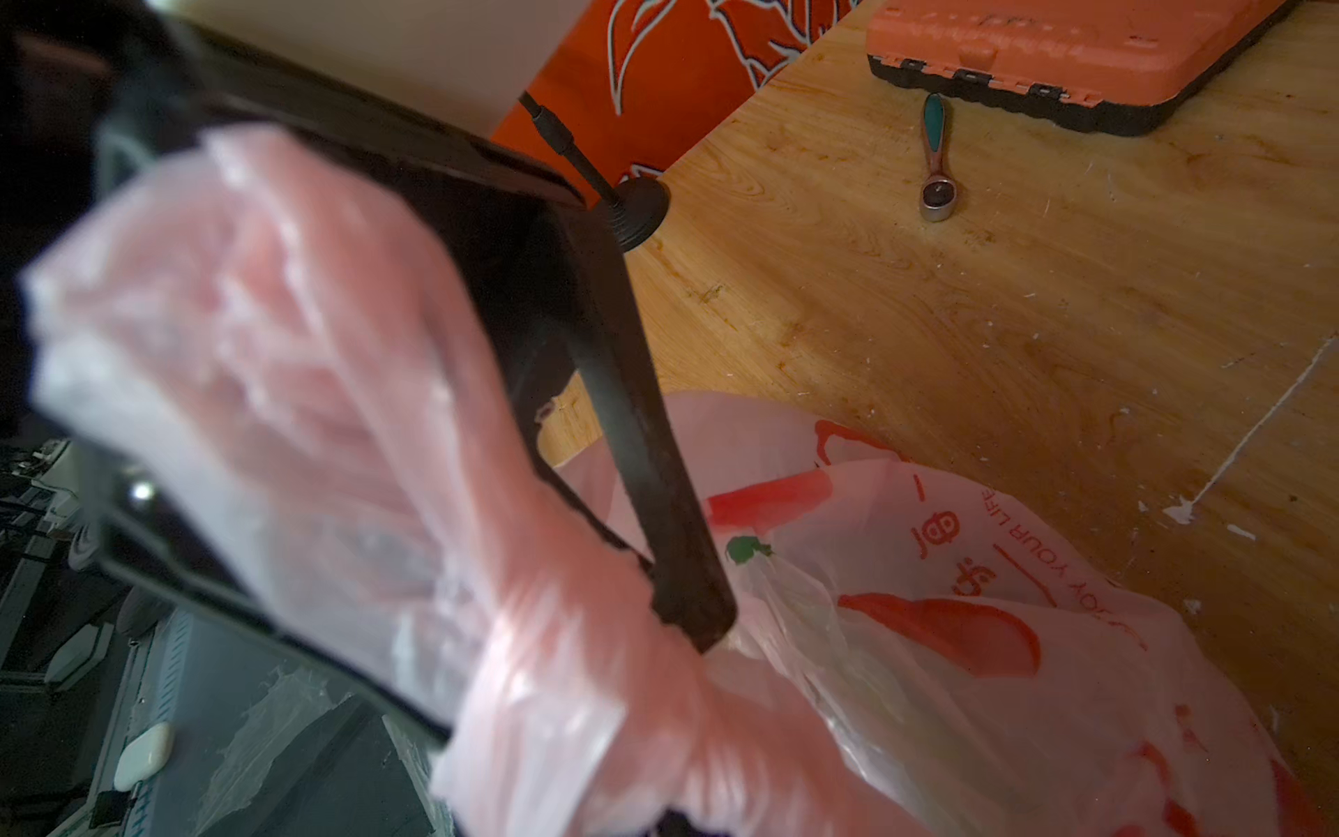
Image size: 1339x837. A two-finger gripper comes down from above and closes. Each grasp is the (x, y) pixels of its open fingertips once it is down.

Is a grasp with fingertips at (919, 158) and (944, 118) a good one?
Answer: No

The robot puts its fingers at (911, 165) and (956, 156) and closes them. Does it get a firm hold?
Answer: Yes

